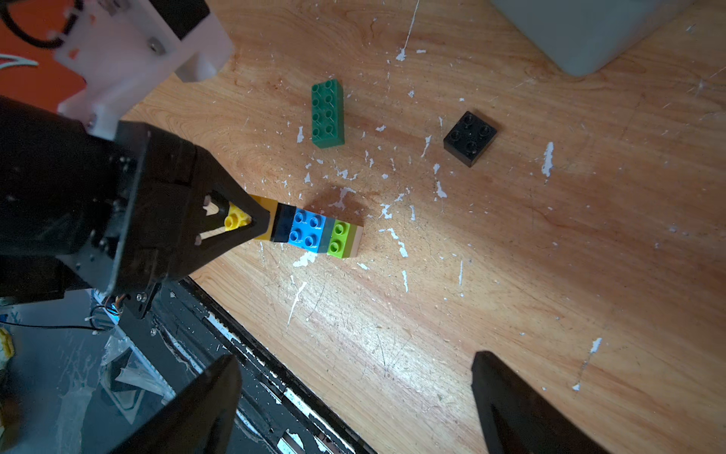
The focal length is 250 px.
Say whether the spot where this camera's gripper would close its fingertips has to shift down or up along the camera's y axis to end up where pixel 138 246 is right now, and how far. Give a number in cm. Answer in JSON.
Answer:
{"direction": "up", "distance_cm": 4.1}

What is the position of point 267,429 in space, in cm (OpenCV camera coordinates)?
(-10.0, 22.1, 28.9)

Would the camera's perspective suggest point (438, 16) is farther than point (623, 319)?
Yes

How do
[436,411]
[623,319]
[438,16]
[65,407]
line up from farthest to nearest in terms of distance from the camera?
[65,407]
[438,16]
[436,411]
[623,319]

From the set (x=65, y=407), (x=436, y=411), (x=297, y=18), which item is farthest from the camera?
(x=65, y=407)

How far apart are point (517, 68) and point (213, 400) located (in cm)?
30.7

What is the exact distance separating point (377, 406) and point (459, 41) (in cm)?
34.5

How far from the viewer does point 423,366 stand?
235 millimetres

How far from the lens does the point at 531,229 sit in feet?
0.709

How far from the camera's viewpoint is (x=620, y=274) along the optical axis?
0.193 metres

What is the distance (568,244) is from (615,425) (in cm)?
12.4

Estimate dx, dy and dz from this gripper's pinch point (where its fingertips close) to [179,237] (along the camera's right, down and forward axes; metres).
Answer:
(-0.087, -0.043, 0.029)

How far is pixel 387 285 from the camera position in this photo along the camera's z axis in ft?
0.837

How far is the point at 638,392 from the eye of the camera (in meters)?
0.182

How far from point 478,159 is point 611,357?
17.2 centimetres

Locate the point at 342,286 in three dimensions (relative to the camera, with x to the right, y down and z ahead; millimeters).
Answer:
(-14, 65, 273)

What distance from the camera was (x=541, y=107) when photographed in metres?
0.223

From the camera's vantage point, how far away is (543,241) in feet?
0.696

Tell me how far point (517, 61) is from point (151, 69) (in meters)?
0.279

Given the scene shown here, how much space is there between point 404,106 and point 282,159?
0.515 feet

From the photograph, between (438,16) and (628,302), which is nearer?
(628,302)

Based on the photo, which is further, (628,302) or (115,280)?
(628,302)

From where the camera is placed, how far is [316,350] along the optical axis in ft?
0.903

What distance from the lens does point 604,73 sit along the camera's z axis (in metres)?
0.209

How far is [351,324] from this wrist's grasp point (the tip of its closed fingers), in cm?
17.6

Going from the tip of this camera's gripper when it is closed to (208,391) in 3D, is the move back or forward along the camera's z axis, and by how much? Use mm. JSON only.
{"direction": "back", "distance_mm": 18}

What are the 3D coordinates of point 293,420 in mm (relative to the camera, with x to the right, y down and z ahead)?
(-67, 204, 279)
